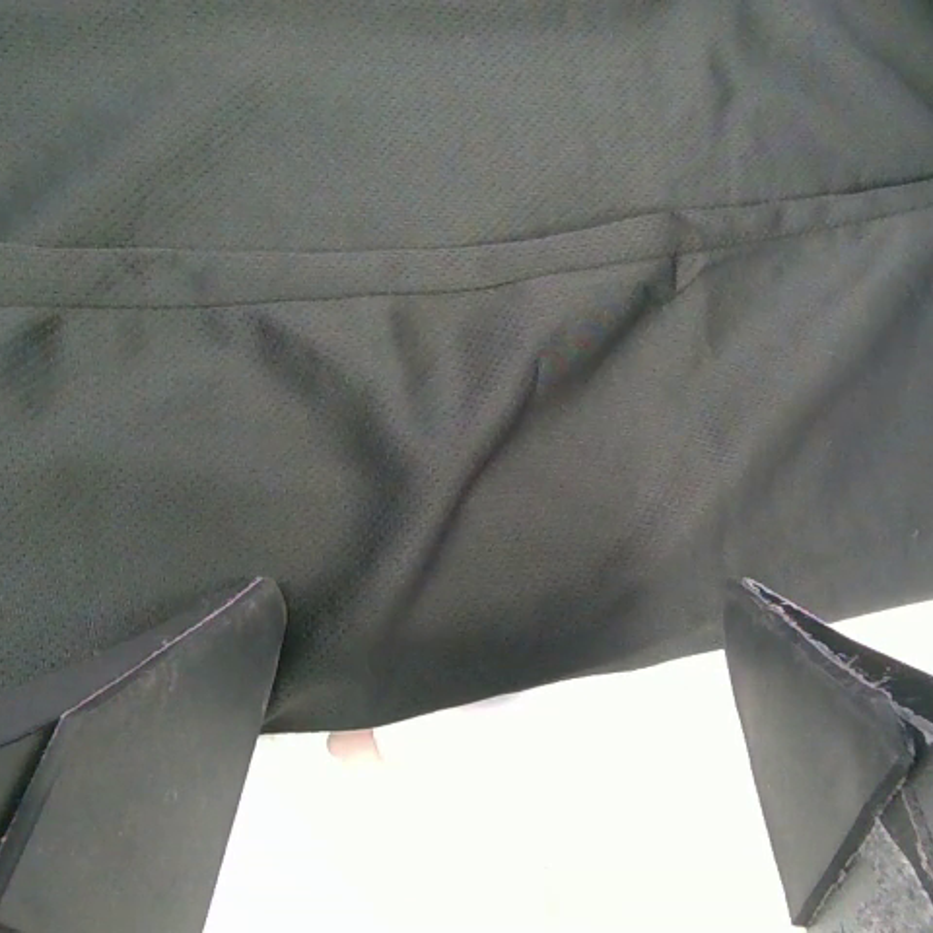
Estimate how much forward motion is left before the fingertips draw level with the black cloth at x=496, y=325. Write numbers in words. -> seven centimetres
